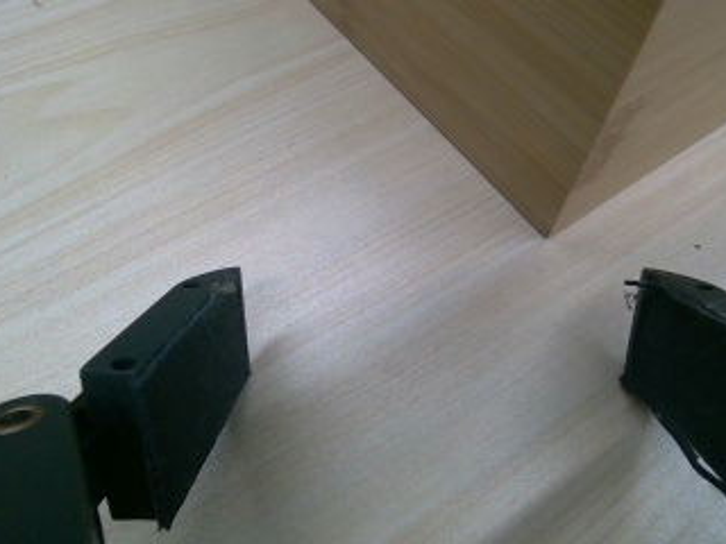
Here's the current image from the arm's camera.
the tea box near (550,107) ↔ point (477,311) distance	4.4 cm
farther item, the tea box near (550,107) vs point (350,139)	point (350,139)
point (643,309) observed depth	8.1 cm
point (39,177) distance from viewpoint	13.4 cm
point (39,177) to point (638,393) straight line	15.3 cm
